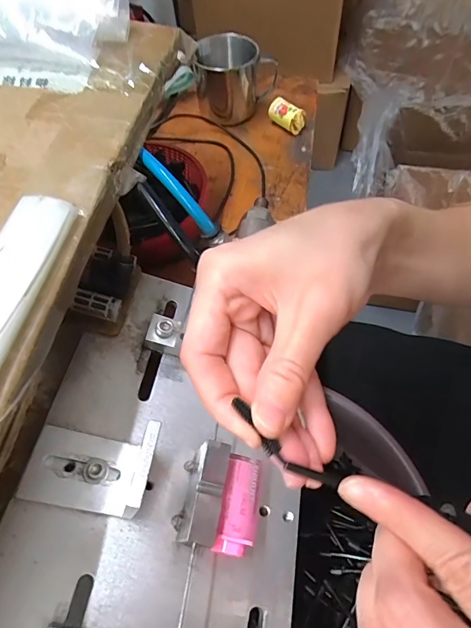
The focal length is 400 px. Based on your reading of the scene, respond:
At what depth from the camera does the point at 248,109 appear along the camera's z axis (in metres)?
0.48

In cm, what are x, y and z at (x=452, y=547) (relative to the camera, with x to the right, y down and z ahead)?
(6.8, 7.4, 12.7)

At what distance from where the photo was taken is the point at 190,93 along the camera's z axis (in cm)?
51.2

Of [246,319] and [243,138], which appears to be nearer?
[246,319]

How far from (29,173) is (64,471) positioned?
0.16 meters

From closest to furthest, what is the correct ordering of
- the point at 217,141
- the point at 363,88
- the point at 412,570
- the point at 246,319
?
the point at 412,570 → the point at 246,319 → the point at 217,141 → the point at 363,88

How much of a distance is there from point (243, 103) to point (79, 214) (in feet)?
1.13

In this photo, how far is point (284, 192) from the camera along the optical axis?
411 millimetres

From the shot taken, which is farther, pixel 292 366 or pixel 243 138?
pixel 243 138

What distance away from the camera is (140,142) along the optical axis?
0.24m

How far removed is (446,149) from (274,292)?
1145mm

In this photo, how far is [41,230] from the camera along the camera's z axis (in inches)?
7.14

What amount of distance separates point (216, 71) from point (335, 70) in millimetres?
1037

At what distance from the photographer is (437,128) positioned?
98.7 cm

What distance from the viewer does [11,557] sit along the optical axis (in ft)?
0.64

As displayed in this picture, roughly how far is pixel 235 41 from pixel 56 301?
40.2 centimetres

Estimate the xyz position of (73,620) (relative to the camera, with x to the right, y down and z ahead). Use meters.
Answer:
(-0.077, 0.145, 0.190)

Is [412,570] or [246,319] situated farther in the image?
[246,319]

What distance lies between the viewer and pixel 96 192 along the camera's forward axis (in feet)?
0.68

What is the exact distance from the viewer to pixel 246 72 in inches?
17.56

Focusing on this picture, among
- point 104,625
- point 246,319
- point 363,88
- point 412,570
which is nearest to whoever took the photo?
point 412,570

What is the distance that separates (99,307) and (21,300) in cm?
8.5

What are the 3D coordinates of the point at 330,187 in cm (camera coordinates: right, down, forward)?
(36.5, -48.6, 154.3)
